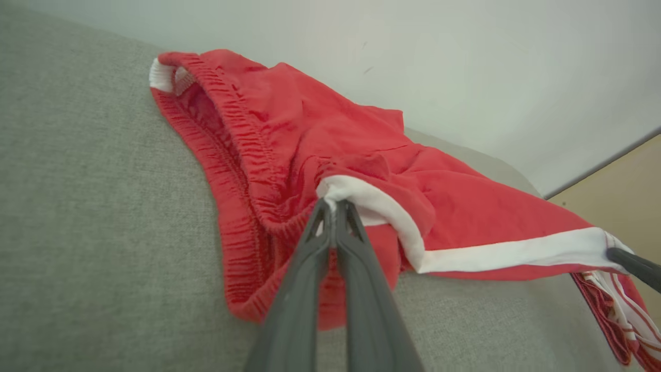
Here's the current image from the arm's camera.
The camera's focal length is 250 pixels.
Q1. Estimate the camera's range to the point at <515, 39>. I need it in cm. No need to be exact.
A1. About 45 cm.

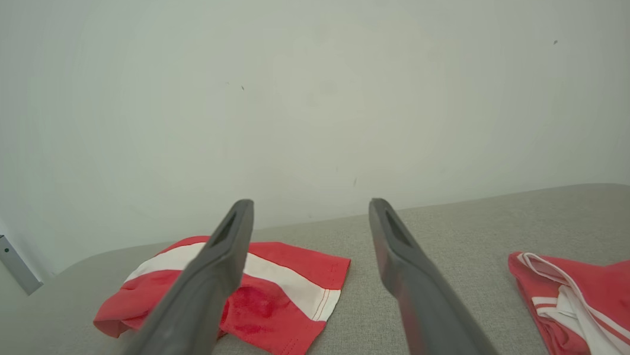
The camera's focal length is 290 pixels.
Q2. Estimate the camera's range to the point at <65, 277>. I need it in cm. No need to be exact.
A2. About 52 cm.

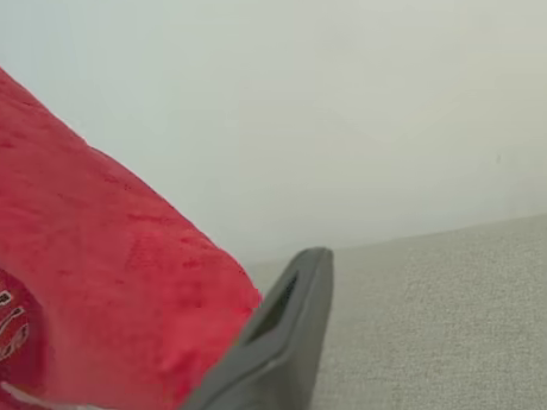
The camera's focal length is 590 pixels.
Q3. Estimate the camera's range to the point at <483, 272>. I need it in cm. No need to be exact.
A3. About 38 cm.

